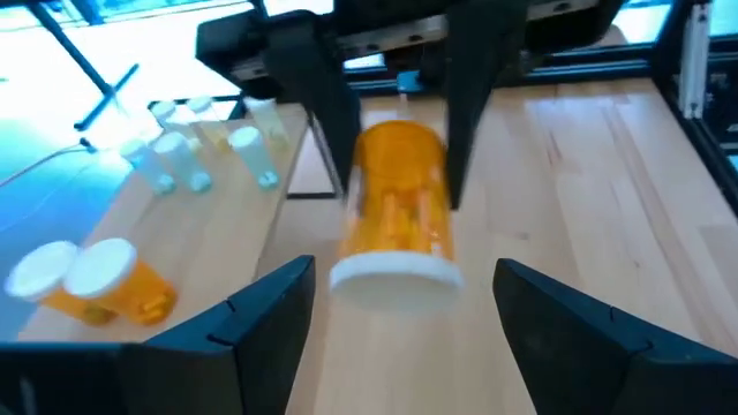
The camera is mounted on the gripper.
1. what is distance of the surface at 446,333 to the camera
15.9in.
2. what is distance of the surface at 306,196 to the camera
22.4in.
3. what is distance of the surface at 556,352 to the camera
3.0in.
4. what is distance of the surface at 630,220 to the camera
17.9in.
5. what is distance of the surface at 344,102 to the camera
6.9in.
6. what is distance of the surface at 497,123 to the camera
23.7in.
